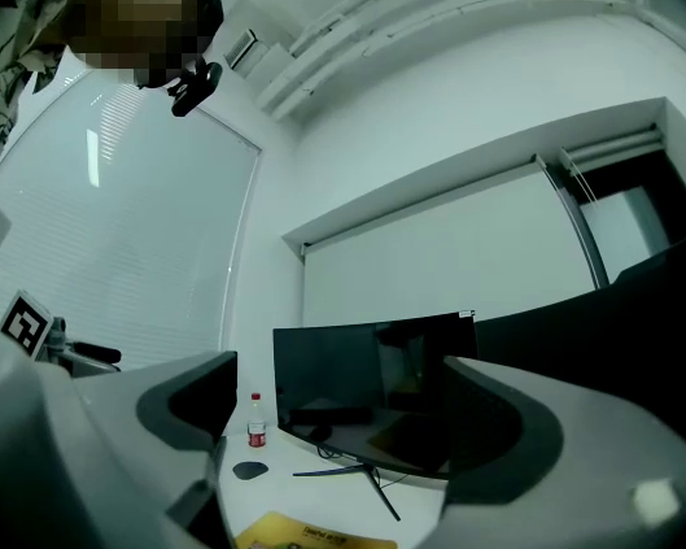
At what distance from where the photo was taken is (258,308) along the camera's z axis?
2.969 ft

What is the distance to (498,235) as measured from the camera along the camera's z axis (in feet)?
1.92

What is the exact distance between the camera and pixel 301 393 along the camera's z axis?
53.9 centimetres

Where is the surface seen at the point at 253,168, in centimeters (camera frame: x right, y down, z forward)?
(-54.9, -65.2, 104.3)

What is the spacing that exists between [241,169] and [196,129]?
35.0 centimetres

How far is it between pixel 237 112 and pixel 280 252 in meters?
1.01

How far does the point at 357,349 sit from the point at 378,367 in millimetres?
66

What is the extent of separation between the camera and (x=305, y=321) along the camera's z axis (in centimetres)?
103.5

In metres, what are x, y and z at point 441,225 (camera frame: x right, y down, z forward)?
(0.394, -0.193, 0.724)

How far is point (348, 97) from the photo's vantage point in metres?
1.16

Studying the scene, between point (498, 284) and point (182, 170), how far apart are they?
1.38m

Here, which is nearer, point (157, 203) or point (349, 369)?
point (349, 369)

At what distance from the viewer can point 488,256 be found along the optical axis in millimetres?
598

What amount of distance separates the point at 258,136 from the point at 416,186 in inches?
43.07

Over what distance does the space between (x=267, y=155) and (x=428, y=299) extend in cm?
128.0

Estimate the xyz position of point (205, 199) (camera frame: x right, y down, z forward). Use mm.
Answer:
(-661, -358, 784)

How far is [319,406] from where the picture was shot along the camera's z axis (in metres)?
0.49

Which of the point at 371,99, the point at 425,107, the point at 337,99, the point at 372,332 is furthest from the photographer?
the point at 337,99

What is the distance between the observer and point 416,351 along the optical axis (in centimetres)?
37.6

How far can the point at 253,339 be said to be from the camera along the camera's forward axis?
845 millimetres

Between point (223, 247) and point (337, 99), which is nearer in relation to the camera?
point (223, 247)

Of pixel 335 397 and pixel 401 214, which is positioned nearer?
pixel 335 397

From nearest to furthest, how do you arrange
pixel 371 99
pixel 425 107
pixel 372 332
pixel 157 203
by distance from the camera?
pixel 372 332
pixel 157 203
pixel 425 107
pixel 371 99
